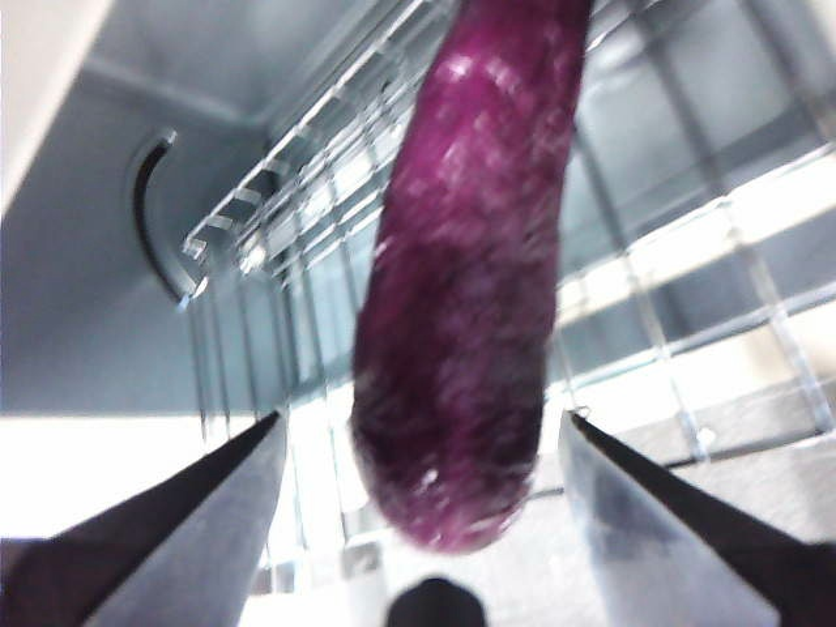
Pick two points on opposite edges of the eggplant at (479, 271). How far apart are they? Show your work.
True size ≈ 3.8 cm
Endpoints: (374, 258), (557, 281)
Size in pixels = √((557 - 374)² + (281 - 258)²) = 184 px
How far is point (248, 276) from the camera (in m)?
0.315
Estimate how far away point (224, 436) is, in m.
0.262
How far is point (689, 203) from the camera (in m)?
0.197
